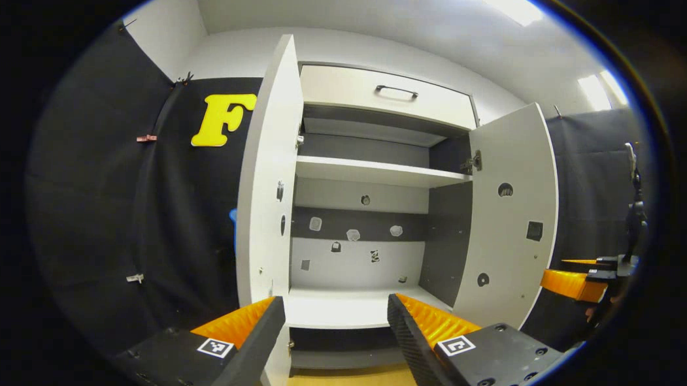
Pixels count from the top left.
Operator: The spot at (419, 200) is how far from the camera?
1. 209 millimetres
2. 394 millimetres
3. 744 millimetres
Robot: 3. 744 millimetres
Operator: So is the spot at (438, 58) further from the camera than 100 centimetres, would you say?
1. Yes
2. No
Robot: 1. Yes
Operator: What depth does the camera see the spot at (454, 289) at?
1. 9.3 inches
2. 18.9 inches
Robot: 2. 18.9 inches
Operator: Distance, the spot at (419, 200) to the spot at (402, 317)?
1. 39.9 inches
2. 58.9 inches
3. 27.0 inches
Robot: 3. 27.0 inches
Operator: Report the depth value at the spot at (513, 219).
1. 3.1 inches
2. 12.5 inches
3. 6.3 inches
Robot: 2. 12.5 inches
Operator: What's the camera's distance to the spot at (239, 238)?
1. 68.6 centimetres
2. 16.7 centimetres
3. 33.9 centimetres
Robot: 2. 16.7 centimetres
